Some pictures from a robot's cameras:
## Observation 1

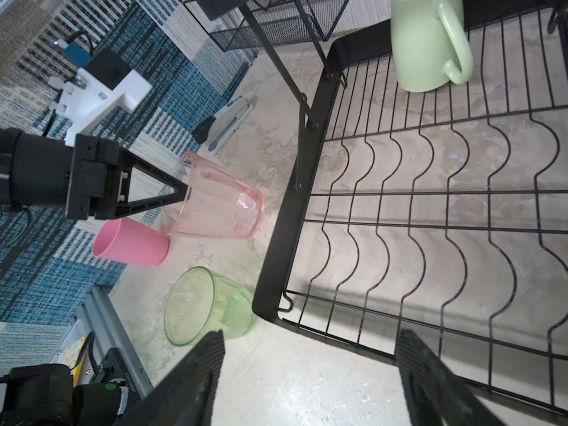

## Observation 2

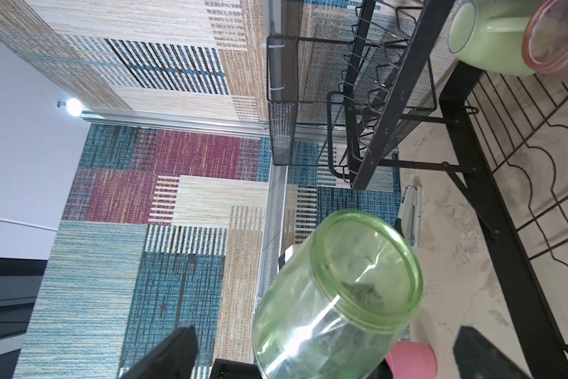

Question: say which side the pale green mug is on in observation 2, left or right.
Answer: right

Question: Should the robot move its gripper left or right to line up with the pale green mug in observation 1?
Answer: right

